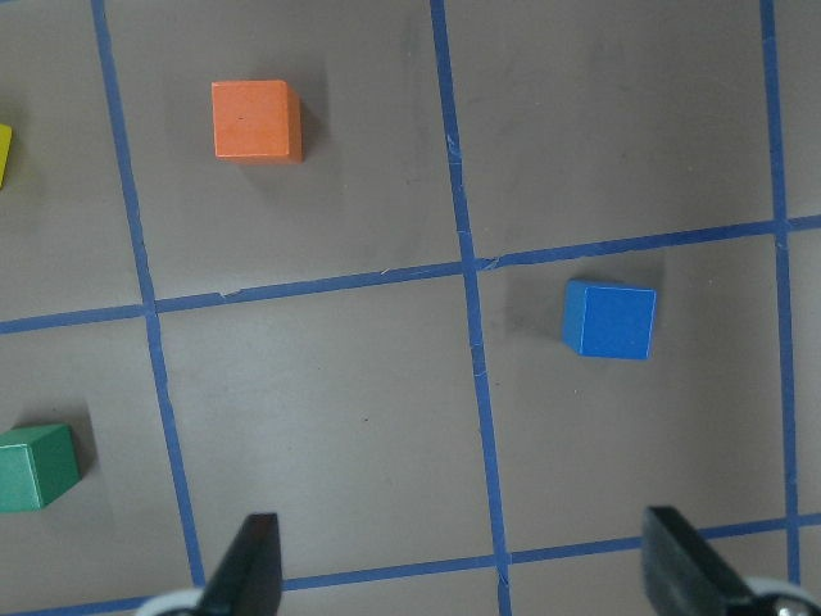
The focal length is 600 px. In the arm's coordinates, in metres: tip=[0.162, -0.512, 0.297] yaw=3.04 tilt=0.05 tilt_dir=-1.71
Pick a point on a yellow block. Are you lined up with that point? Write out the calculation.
Yellow block: pixel (4, 128)
Going straight down, the gripper lands at: (429, 359)
Gap right in the image: about -0.299 m
Gap up in the image: about 0.177 m
Image right, in the arm's axes = (cos(yaw), sin(yaw)) = (cos(3.04), sin(3.04)) = (-0.995, 0.101)
Image up, in the arm's axes = (-sin(yaw), cos(yaw)) = (-0.101, -0.995)
Move = gap right * image right + gap up * image up = -0.299 * (-0.995, 0.101) + 0.177 * (-0.101, -0.995) = (0.280, -0.206) m
Goal = tip + move = (0.162, -0.512) + (0.280, -0.206) = (0.442, -0.718) m
Length of the move = sqrt(0.280^2 + (-0.206)^2) = 0.348 m
Lined up (within 0.02 m)? 0.348 >= 0.02, so no
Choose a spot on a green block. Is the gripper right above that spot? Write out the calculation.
Green block: pixel (39, 462)
Going straight down, the gripper lands at: (429, 359)
Gap right in the image: about -0.280 m
Gap up in the image: about -0.062 m
Image right, in the arm's axes = (cos(yaw), sin(yaw)) = (cos(3.04), sin(3.04)) = (-0.995, 0.101)
Image up, in the arm's axes = (-sin(yaw), cos(yaw)) = (-0.101, -0.995)
Move = gap right * image right + gap up * image up = -0.280 * (-0.995, 0.101) + (-0.062) * (-0.101, -0.995) = (0.285, 0.033) m
Goal = tip + move = (0.162, -0.512) + (0.285, 0.033) = (0.447, -0.479) m
Length of the move = sqrt(0.285^2 + 0.033^2) = 0.287 m
Lined up (within 0.02 m)? 0.287 >= 0.02, so no
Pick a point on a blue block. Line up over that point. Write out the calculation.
Blue block: pixel (608, 315)
Going straight down, the gripper lands at: (429, 359)
Gap right in the image: about 0.120 m
Gap up in the image: about 0.035 m
Image right, in the arm's axes = (cos(yaw), sin(yaw)) = (cos(3.04), sin(3.04)) = (-0.995, 0.101)
Image up, in the arm's axes = (-sin(yaw), cos(yaw)) = (-0.101, -0.995)
Move = gap right * image right + gap up * image up = 0.120 * (-0.995, 0.101) + 0.035 * (-0.101, -0.995) = (-0.123, -0.023) m
Goal = tip + move = (0.162, -0.512) + (-0.123, -0.023) = (0.039, -0.535) m
Length of the move = sqrt((-0.123)^2 + (-0.023)^2) = 0.125 m
Lined up to begin with (within 0.02 m)? 0.125 >= 0.02, so no
